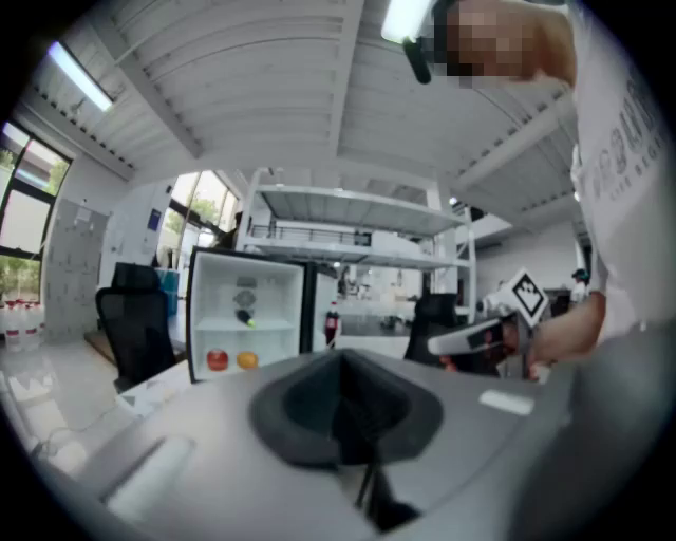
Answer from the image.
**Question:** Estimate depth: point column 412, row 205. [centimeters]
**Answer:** ~119.5 centimeters.

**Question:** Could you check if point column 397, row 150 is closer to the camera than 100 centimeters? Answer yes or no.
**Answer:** No.

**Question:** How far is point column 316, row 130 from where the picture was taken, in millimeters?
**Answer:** ~1486 millimeters.

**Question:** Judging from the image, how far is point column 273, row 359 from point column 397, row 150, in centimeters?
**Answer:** ~243.9 centimeters.

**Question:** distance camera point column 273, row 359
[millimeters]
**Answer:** ~612 millimeters.

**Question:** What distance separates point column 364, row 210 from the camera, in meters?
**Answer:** ~1.365 meters.

